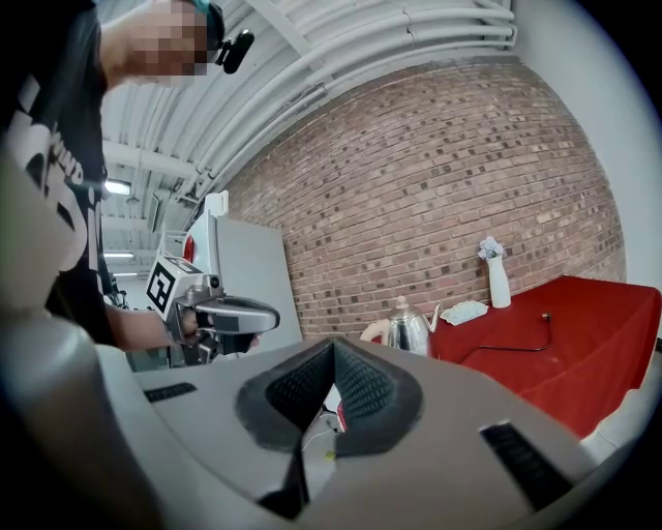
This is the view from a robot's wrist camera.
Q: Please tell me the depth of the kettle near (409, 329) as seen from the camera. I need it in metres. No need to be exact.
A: 0.37 m, roughly.
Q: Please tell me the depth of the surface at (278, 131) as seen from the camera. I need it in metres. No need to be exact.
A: 1.27 m, roughly.
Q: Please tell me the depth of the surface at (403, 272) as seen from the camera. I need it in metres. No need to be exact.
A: 0.82 m, roughly.
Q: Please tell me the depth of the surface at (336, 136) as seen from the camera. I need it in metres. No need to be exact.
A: 0.99 m, roughly.
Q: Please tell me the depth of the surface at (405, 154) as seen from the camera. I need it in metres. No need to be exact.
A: 0.78 m, roughly.
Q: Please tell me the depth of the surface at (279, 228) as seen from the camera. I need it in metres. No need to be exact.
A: 1.25 m, roughly.
